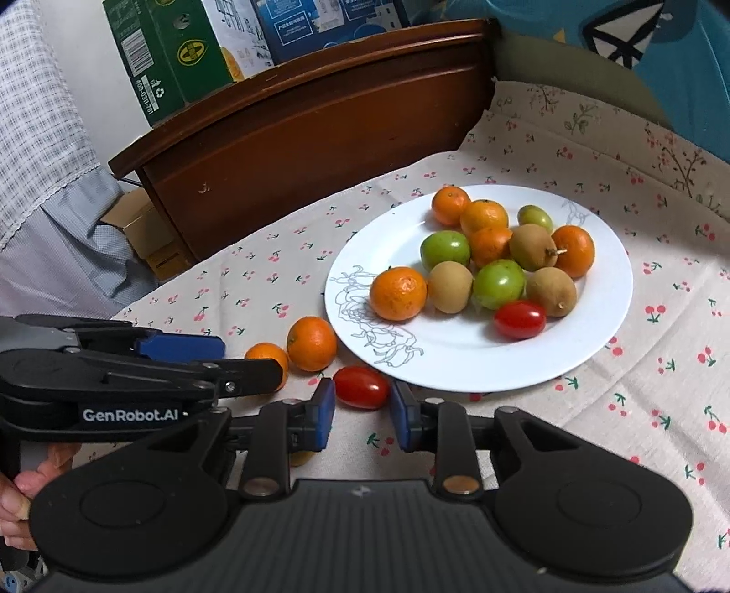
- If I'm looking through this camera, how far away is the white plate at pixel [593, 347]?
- 134 millimetres.
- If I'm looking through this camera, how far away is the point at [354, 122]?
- 345 millimetres.
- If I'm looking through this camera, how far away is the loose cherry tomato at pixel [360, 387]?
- 161 millimetres.
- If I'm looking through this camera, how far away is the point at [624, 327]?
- 145 millimetres.
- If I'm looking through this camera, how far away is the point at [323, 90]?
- 314 millimetres.
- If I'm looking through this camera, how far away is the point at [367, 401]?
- 161 millimetres.
